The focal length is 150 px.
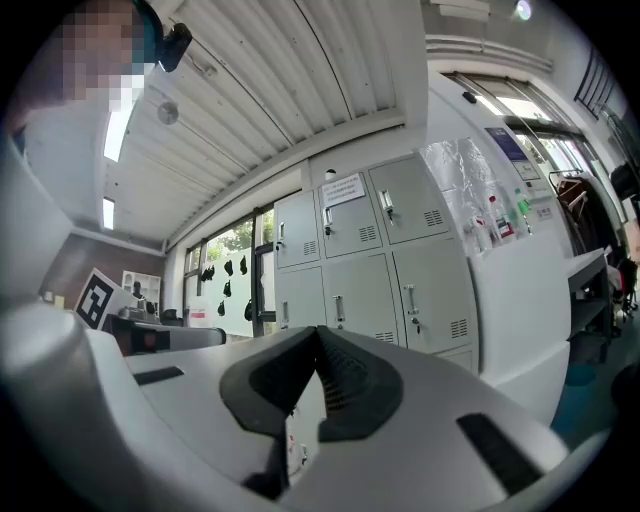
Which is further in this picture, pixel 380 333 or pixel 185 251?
pixel 185 251

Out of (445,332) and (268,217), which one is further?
(268,217)

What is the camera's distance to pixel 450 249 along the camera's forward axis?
48.6 centimetres

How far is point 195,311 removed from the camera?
4.623 ft

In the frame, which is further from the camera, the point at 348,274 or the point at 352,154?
the point at 352,154

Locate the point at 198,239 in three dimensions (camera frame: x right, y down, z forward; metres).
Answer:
(-2.661, -0.289, 2.782)

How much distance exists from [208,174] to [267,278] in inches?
66.13

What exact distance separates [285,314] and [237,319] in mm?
1656

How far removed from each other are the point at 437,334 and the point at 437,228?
0.417 metres

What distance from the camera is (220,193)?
2.054m

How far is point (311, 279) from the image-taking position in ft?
2.346

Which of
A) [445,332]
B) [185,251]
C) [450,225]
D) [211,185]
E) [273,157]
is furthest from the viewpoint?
[185,251]

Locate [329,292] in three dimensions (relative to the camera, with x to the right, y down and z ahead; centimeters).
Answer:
(4.3, 17.9, 66.2)

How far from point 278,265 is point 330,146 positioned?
1.399 meters

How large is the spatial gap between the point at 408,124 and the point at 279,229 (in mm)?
1606

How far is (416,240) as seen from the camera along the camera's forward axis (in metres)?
0.554

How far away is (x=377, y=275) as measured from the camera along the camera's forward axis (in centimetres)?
59.2

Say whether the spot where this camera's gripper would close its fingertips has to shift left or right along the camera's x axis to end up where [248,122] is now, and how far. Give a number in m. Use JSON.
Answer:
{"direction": "left", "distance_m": 0.728}

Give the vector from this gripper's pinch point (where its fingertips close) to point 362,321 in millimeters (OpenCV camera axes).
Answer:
(181, 228, 465)

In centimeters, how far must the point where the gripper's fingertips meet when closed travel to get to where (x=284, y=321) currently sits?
70.9

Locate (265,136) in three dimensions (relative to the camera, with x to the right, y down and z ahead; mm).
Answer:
(-606, -1299, 1385)

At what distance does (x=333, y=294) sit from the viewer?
652 millimetres

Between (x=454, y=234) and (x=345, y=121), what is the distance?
1.608 meters

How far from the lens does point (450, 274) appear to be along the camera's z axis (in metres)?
0.468

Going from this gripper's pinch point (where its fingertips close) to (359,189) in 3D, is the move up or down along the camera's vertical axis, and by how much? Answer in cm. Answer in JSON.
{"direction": "up", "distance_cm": 37.0}

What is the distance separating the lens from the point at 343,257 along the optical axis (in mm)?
672

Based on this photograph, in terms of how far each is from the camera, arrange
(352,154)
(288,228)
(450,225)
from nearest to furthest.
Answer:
1. (450,225)
2. (288,228)
3. (352,154)
